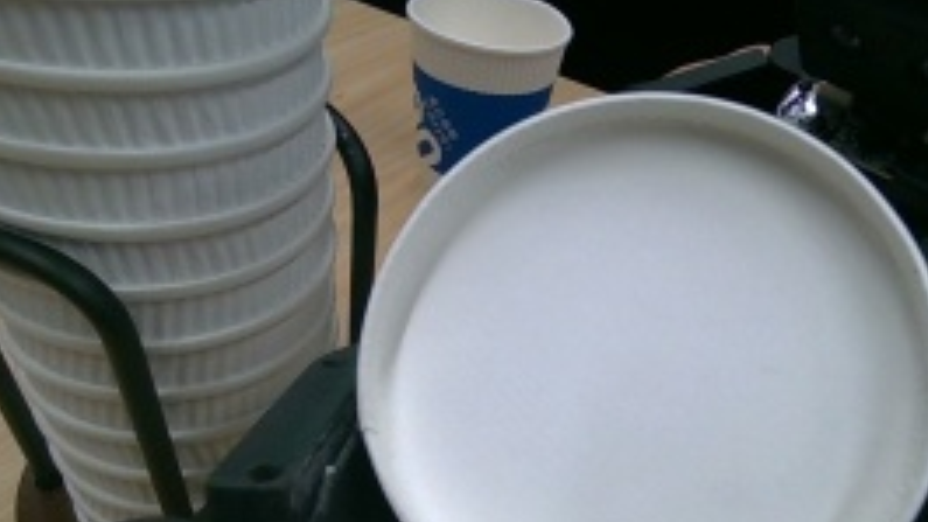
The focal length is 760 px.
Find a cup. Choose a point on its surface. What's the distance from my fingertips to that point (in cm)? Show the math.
Where the fingertips would meet: pixel (629, 397), depth: about 11.4 cm
Cup: pixel (453, 12), depth: about 39.3 cm
Ahead = object depth - fingertip depth = 39.3 - 11.4 = 27.9 cm
Right of the fingertips: about -6.8 cm
Down from the fingertips: about -18.2 cm
Distance = sqrt(ahead^2 + right^2 + down^2) = sqrt(27.9^2 + (-6.8)^2 + (-18.2)^2) = 34.0 cm
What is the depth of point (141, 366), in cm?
15.4
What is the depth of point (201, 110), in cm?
13.5
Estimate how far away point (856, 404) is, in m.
0.07
